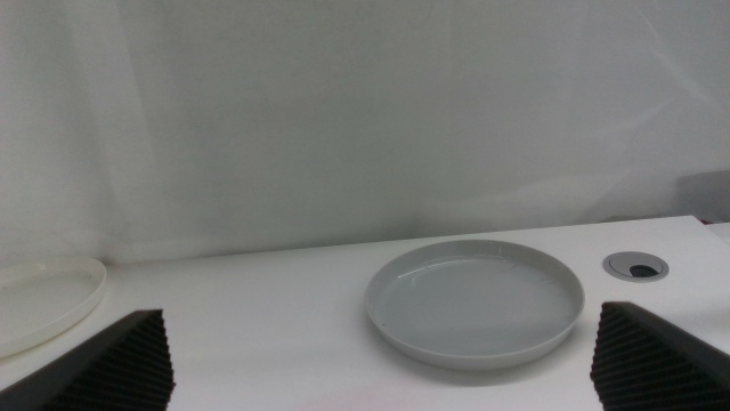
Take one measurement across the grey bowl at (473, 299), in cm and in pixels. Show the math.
Physical size ≈ 18.2 cm
Opposite edges: (365, 305), (583, 305)
Size in the image = 583 − 365 = 218 px
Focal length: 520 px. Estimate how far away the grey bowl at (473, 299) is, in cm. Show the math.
Depth = focal length × physical size / size in the image = 520 × 18.2 / 218 = 43.4 cm
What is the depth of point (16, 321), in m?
0.545
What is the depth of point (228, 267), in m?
0.597
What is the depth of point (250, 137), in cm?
57.4
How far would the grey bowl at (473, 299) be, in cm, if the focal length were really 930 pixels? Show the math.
Depth = focal length × physical size / size in the image = 930 × 18.2 / 218 = 77.6 cm
